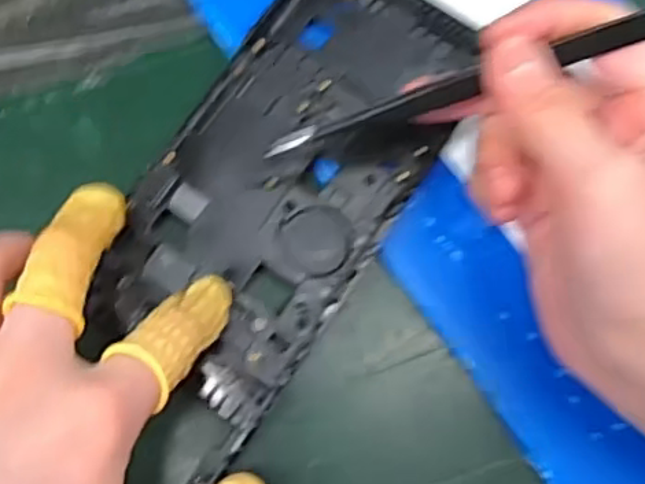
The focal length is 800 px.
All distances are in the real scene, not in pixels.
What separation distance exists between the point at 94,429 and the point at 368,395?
11.4 centimetres

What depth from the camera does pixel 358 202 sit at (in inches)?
10.36

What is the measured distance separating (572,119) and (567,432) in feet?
0.336

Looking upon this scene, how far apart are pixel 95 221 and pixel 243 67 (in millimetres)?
80

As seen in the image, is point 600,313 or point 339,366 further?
point 339,366

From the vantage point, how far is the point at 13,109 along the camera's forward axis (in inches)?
10.53

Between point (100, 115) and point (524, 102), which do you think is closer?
point (524, 102)

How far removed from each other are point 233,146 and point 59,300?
0.090m

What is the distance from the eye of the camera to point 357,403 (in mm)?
266

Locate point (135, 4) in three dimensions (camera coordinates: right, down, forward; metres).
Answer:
(-0.067, -0.084, 0.281)

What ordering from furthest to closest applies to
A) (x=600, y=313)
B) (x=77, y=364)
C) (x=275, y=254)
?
(x=275, y=254), (x=600, y=313), (x=77, y=364)

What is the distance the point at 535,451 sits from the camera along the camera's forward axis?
0.256m

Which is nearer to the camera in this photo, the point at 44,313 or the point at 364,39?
the point at 44,313

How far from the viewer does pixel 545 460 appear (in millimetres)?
256

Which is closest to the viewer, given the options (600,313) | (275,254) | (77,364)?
(77,364)

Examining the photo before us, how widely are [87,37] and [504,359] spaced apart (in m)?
0.178

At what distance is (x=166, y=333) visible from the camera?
0.662 ft

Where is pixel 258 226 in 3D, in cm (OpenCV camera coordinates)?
(-2.1, -0.5, 25.8)

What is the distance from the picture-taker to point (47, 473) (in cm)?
16.6

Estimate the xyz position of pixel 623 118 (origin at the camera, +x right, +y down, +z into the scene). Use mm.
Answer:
(84, -35, 229)

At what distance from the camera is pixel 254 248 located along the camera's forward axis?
0.256 meters

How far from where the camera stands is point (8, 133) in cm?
26.5
